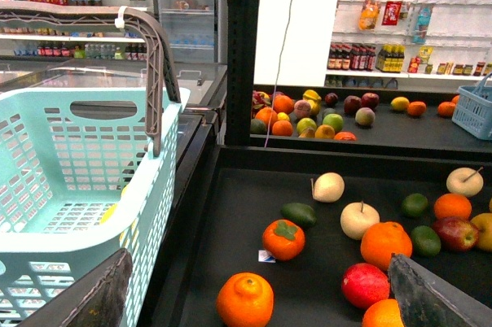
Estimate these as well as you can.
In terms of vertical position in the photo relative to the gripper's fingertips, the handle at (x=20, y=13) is further up.
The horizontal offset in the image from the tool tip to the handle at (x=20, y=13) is 19.7cm left.
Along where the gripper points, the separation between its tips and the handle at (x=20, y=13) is 25.3cm.
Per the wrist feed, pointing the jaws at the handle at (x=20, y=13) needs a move up.
